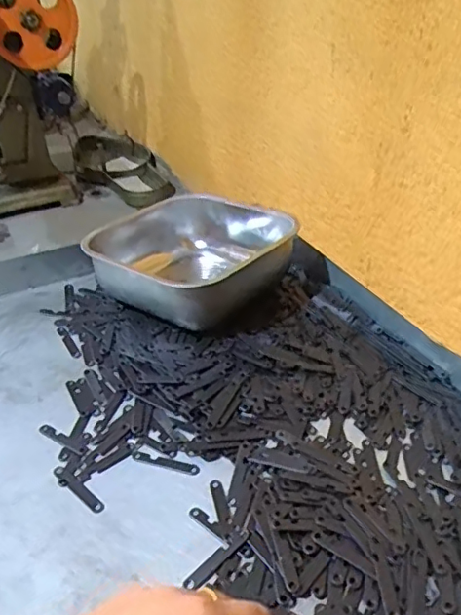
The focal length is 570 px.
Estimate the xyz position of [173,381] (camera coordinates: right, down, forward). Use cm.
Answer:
(-4.8, 6.3, 48.6)

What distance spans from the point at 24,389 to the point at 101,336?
0.089 metres

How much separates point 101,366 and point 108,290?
0.104 m

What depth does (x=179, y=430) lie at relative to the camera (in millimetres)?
448

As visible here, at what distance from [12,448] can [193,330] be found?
184 millimetres

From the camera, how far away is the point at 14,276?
62.5 centimetres

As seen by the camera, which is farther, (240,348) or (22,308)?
(22,308)

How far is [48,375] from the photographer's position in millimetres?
508

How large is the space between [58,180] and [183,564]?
2522mm

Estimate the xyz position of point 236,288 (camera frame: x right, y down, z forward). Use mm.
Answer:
(5, -18, 519)

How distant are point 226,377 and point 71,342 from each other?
0.167m

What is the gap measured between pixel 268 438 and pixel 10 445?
19.8 cm

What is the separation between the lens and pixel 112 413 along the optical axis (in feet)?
1.528

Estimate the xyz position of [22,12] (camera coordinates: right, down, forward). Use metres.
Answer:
(-0.742, -1.055, 2.088)

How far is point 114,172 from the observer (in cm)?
275.4

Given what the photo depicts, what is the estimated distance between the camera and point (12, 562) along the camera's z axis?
36.1cm

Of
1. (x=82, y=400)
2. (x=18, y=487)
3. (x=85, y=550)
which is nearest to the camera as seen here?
(x=85, y=550)

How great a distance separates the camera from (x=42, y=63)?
7.563ft

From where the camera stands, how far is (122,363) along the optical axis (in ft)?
1.706

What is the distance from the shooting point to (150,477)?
16.32 inches

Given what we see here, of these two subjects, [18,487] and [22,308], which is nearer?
[18,487]

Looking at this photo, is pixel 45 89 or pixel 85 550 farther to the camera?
pixel 45 89

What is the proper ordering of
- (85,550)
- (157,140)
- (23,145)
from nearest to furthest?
(85,550) < (23,145) < (157,140)
